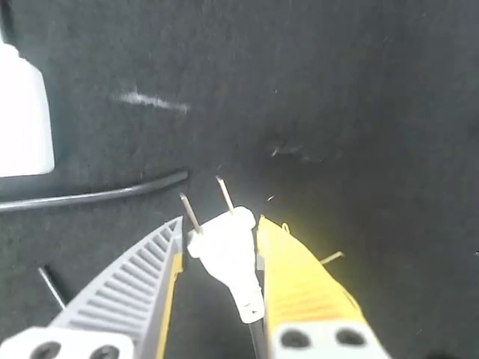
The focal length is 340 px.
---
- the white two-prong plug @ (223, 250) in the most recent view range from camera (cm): 13.0
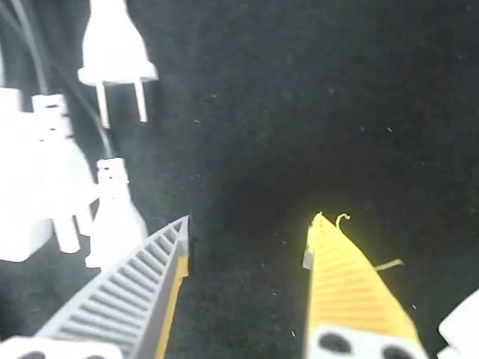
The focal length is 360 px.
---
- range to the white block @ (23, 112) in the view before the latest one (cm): 14.9
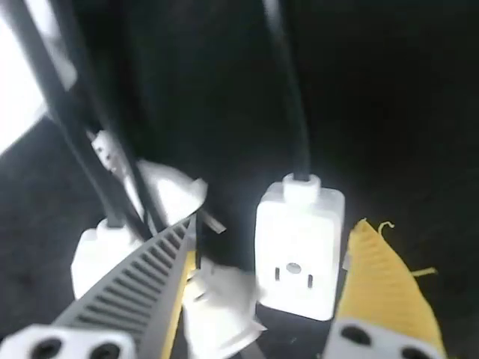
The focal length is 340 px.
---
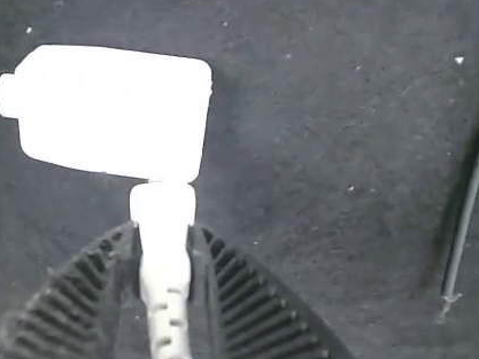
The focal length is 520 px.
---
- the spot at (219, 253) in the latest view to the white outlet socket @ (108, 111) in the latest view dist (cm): 4.5
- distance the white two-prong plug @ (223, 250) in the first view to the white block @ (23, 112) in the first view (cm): 10.6
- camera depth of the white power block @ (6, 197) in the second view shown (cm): 11.5
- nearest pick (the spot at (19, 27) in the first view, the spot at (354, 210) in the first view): spot at (19, 27) in the first view
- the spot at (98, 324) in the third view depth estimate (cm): 8.0
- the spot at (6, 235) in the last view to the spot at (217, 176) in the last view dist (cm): 7.6
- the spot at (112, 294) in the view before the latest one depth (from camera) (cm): 8.8
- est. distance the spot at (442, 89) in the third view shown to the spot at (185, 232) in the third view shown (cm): 10.6
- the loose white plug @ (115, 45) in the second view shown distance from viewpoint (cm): 11.6
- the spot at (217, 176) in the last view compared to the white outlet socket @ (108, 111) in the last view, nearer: white outlet socket @ (108, 111) in the last view
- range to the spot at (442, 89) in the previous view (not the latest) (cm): 12.4
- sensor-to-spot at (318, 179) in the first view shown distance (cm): 18.7
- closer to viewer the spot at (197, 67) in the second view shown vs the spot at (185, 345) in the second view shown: spot at (197, 67) in the second view shown
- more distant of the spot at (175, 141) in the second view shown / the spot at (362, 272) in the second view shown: spot at (175, 141) in the second view shown
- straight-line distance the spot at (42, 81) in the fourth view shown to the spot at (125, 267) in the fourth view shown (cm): 5.3
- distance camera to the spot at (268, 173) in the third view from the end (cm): 14.1
